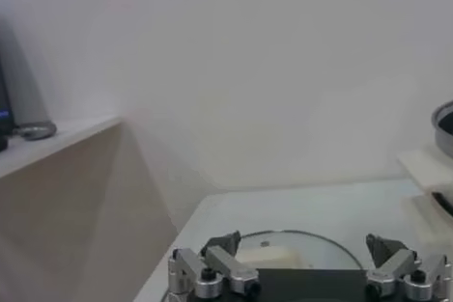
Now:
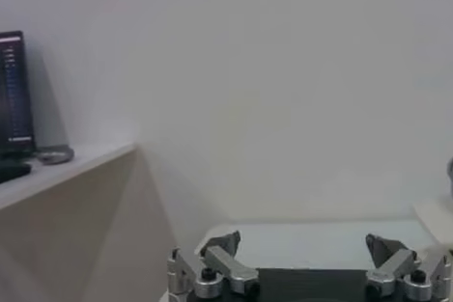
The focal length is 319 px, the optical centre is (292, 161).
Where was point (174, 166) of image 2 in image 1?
[161, 137]
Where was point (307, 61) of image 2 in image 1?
[290, 21]
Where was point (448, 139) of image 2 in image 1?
[434, 97]
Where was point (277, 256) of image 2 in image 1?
[269, 219]
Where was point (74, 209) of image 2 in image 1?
[63, 186]
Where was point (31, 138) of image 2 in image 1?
[8, 113]
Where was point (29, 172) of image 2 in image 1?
[7, 147]
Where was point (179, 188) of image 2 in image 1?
[167, 159]
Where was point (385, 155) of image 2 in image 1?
[373, 116]
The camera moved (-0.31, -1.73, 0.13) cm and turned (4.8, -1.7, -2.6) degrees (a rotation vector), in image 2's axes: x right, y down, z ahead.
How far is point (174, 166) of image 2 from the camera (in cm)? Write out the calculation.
Same point in image 1: (161, 137)
Lens distortion: small
With the camera's turn undone = (161, 137) rotated by (-4.8, 1.7, 2.6) degrees = (173, 158)
Disparity in y = 158 - 166 = -8 px, too small to triangulate
Depth: about 71.1 cm
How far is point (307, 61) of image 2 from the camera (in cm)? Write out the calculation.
Same point in image 1: (290, 21)
Lens distortion: small
With the camera's turn undone = (290, 21) rotated by (-4.8, 1.7, 2.6) degrees = (305, 52)
Disparity in y = 52 - 61 = -9 px, too small to triangulate
Depth: about 61.1 cm
